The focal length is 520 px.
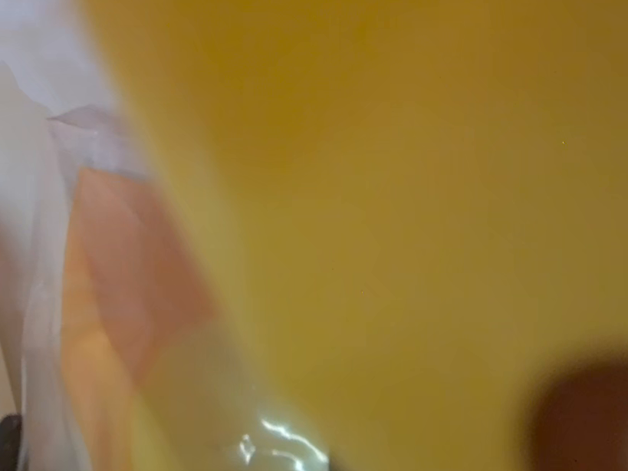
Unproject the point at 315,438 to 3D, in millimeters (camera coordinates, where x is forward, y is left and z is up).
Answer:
(114, 2, -37)

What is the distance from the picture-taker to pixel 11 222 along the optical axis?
0.11m

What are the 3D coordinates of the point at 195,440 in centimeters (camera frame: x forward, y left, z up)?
(11.1, 2.5, -3.9)

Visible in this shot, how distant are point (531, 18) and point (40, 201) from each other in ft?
0.33

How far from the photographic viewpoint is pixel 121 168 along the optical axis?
10.3 cm

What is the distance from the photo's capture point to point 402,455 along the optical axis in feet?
0.38

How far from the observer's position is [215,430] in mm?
112

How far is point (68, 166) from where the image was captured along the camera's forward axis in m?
0.10

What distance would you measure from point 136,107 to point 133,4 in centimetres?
2.0

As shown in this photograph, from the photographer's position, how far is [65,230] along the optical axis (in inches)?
4.13

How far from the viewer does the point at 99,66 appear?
0.10 m

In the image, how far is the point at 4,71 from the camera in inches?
4.00

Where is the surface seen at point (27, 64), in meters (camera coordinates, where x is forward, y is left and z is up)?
(0.101, 0.064, 0.036)

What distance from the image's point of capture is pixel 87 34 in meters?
0.10
